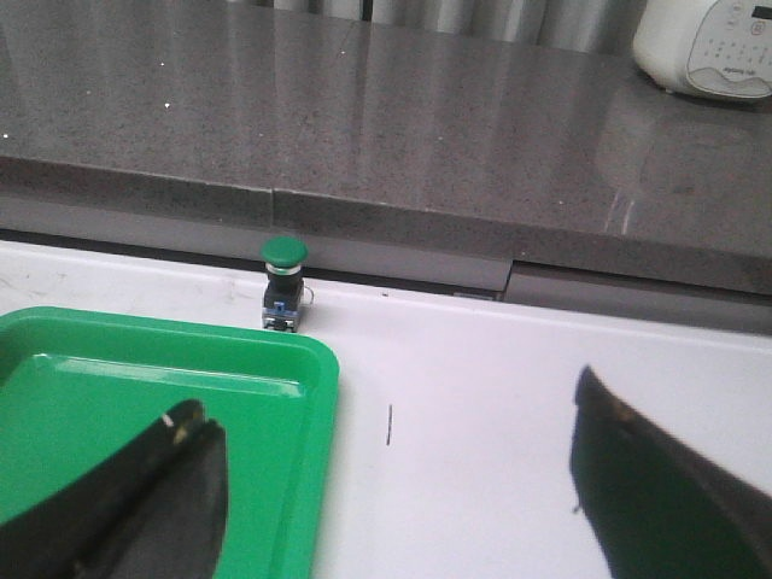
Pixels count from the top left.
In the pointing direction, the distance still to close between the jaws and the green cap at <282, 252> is 14.1 inches.
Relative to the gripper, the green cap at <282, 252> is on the left.
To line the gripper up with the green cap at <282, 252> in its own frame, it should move 3.4 inches left and 3.2 inches down.
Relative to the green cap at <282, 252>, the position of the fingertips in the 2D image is lower.
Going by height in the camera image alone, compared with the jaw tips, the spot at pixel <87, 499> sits lower.
